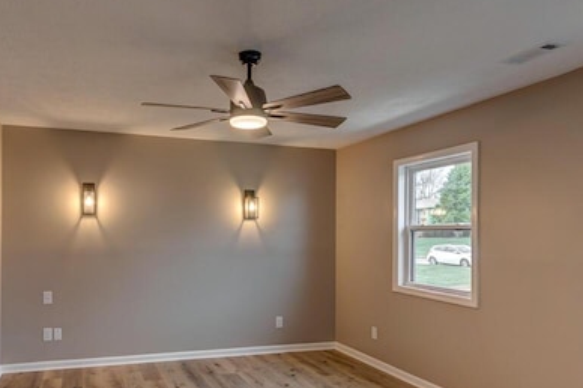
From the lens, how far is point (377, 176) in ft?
17.4

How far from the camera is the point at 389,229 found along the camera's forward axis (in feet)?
16.6

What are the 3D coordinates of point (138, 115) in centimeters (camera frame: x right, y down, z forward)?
(-140, -72, 419)

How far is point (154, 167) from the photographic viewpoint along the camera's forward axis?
5.06 m

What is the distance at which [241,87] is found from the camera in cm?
258

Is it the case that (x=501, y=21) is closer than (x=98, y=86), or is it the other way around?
(x=501, y=21)

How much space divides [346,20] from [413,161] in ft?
8.26

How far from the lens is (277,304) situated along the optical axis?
5.63m

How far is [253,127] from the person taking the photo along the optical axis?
9.86ft

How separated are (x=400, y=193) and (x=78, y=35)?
11.3ft

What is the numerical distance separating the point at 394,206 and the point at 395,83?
1763 millimetres

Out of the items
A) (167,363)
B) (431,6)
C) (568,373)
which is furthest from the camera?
(167,363)

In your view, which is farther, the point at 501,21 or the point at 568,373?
the point at 568,373

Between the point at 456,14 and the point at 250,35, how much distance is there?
103cm

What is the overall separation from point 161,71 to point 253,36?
81 cm

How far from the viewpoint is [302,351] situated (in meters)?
5.66

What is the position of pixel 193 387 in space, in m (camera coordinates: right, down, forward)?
(-0.91, 1.78, 4.18)

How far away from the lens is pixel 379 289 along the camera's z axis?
5165 mm

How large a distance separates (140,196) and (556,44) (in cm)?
385

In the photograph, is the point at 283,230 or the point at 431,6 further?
the point at 283,230

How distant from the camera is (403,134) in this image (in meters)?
4.93

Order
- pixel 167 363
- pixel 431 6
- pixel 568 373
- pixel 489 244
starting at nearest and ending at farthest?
pixel 431 6, pixel 568 373, pixel 489 244, pixel 167 363

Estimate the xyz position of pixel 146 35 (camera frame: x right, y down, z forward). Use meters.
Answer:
(-0.80, -0.86, 2.53)
